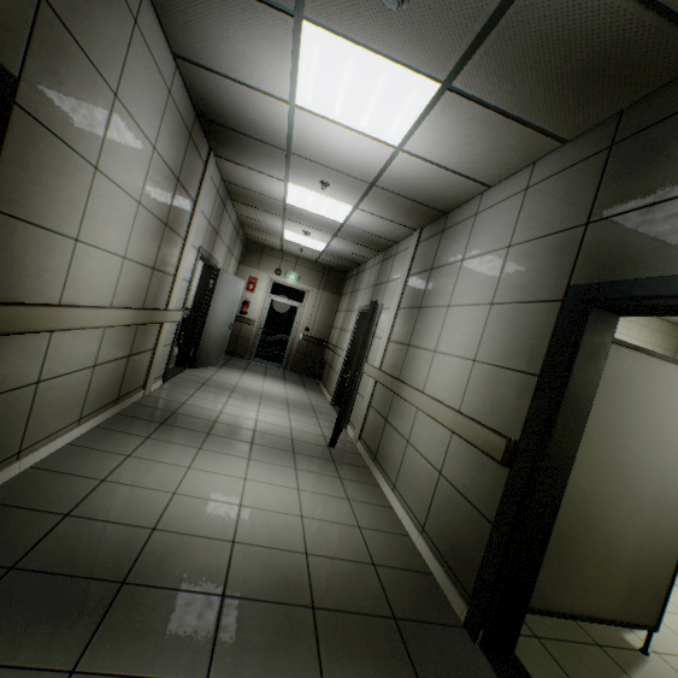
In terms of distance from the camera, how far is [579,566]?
236 centimetres

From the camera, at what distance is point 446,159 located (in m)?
3.48

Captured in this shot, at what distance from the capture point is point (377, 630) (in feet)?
6.83

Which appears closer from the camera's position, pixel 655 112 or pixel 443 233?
pixel 655 112

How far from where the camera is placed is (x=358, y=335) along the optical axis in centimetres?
807

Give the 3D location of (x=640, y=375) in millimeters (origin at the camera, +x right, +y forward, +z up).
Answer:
(1901, 2339, -230)

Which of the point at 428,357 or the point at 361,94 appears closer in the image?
the point at 361,94

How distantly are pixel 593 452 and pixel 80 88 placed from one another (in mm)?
3687

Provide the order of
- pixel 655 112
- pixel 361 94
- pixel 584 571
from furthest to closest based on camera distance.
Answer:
pixel 361 94, pixel 584 571, pixel 655 112

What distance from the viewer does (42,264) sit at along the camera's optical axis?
2354mm

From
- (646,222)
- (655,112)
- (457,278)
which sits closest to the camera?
(646,222)

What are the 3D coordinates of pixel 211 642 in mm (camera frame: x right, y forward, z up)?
(-580, 1749, -1392)

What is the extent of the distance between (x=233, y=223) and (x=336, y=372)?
3874mm

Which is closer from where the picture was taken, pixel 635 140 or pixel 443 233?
pixel 635 140

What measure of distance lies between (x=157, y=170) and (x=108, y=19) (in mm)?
1346

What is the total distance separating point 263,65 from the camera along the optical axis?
9.83ft

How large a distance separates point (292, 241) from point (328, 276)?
235 centimetres

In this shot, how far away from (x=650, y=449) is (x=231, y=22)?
3.92 m

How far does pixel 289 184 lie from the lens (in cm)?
544

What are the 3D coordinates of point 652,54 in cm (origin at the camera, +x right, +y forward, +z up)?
(156, 189, 141)

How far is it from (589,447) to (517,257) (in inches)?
58.0

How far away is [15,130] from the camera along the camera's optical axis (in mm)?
1885

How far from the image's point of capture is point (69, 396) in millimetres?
3140
